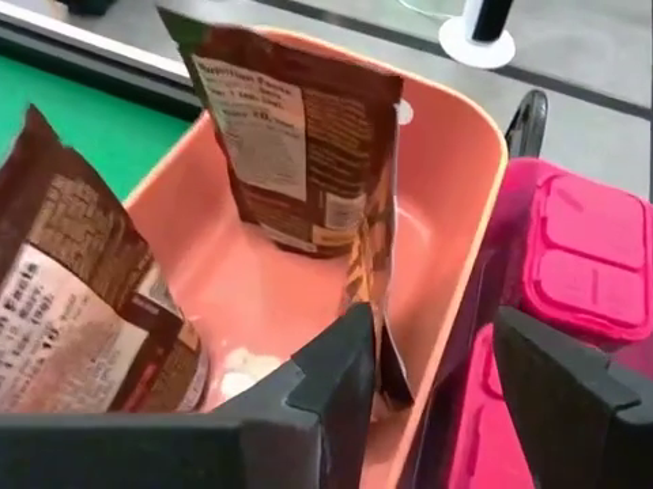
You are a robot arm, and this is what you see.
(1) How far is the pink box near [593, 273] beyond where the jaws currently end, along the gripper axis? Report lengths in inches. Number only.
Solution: 1.9
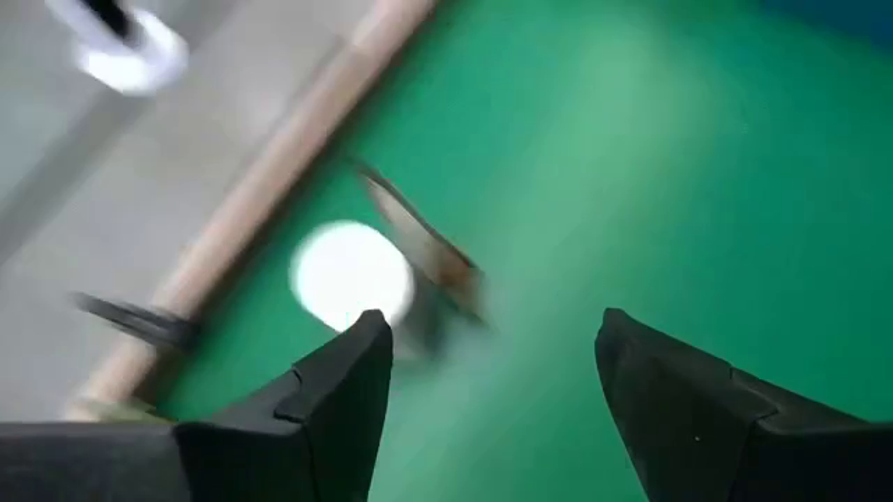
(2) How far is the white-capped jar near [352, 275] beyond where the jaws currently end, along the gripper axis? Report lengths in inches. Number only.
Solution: 3.3
